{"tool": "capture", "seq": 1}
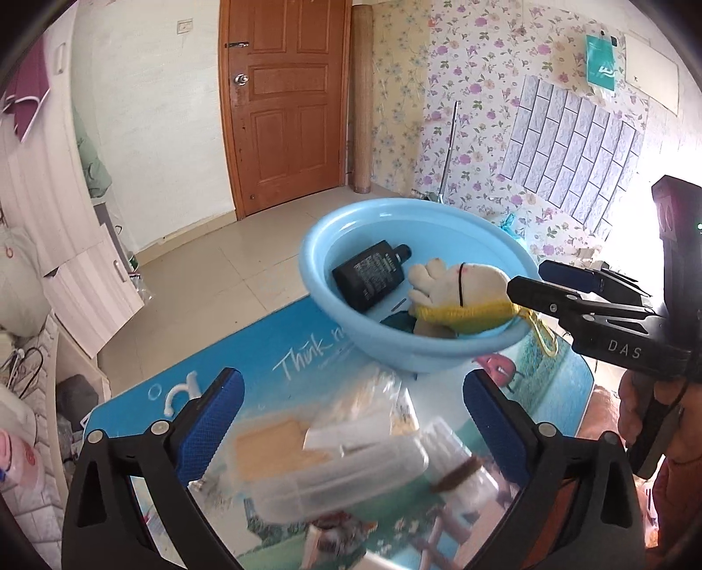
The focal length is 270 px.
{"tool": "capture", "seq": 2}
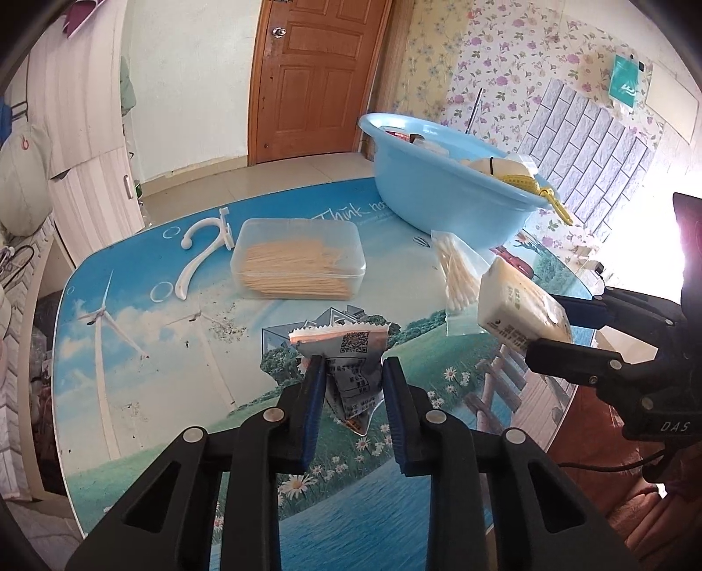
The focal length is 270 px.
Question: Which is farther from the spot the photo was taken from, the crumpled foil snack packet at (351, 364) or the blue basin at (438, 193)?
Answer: The blue basin.

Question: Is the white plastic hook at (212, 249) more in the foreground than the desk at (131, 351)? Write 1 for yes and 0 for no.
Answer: 0

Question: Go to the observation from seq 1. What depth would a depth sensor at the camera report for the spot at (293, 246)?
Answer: 138.8 cm.

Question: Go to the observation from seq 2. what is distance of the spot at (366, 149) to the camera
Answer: 186.2 cm.

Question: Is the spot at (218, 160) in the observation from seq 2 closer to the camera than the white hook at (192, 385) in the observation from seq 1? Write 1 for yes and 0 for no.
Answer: 0

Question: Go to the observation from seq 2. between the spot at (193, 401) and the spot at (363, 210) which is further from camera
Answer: The spot at (363, 210).

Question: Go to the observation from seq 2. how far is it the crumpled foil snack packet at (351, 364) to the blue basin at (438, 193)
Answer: 17.3 cm.

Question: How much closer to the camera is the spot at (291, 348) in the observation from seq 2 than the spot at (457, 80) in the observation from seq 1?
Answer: 86.4 cm.

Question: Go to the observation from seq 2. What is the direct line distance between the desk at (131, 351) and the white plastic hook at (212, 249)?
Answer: 10.7 cm.

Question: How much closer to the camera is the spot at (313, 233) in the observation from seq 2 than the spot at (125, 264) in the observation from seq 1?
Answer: 71.6 cm.

